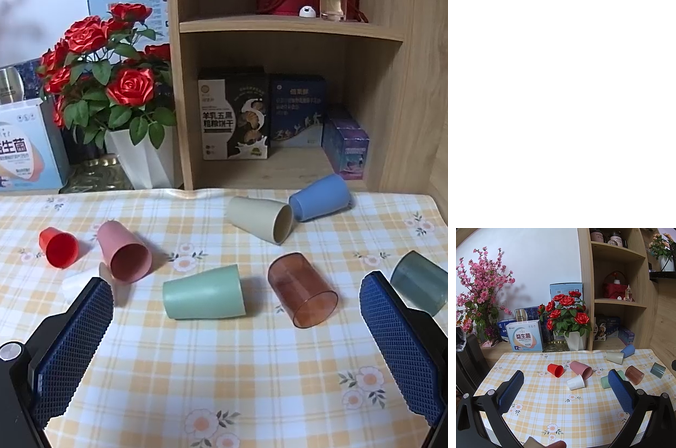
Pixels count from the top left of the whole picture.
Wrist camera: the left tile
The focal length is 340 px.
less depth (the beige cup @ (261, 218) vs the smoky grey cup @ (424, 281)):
The smoky grey cup.
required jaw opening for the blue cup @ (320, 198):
6.8 cm.
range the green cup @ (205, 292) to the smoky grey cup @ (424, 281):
30.8 cm.
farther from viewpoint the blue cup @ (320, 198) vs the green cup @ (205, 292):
The blue cup.
